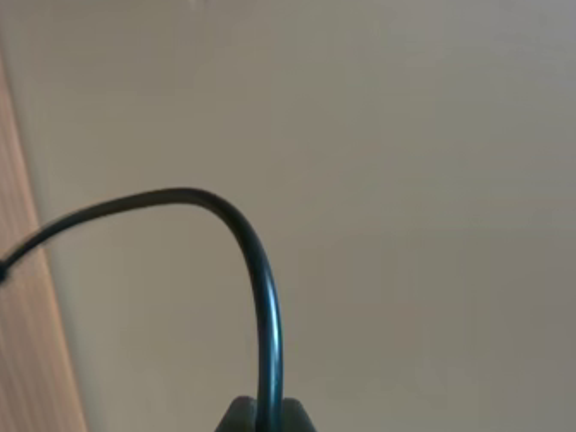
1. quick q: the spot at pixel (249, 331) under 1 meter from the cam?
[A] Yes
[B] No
A
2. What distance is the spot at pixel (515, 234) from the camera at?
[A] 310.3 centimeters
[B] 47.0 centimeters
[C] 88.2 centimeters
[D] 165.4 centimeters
B
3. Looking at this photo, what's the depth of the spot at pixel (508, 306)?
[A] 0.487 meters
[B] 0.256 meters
A
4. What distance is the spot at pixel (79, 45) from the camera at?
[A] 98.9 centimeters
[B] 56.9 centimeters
B
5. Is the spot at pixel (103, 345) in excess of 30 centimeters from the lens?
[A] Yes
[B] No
A
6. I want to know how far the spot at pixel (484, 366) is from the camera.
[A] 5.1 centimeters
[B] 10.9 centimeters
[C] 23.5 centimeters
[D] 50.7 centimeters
D
